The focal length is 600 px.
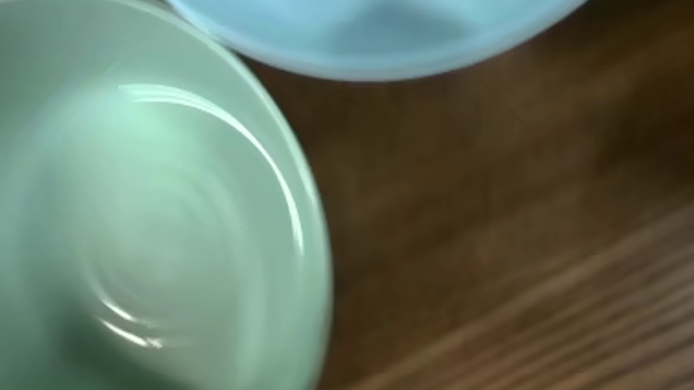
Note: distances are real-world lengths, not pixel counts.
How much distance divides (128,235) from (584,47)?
0.134 meters

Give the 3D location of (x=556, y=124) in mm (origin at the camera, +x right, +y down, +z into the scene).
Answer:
(53, -18, 153)

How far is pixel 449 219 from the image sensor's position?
158 millimetres

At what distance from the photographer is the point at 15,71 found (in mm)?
148

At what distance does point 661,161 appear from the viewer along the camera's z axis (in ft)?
0.490

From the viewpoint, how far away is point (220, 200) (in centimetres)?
16.9

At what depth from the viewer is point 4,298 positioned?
17.0 centimetres

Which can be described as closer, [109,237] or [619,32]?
[619,32]

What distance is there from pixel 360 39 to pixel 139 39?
5.6cm

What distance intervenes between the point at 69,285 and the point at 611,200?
155 mm

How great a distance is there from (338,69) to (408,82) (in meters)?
0.048

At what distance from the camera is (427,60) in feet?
0.366

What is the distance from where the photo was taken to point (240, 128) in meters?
0.166

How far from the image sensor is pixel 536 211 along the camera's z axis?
6.09 inches

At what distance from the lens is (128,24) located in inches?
5.14

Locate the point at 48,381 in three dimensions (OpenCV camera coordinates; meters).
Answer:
(-0.085, 0.053, 0.167)

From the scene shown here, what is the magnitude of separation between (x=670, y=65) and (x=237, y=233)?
12.0 centimetres

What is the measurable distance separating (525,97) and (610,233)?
4.1cm

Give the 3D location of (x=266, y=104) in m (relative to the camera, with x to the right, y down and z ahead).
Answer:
(-0.016, -0.017, 0.118)

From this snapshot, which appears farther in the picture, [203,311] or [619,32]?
[203,311]
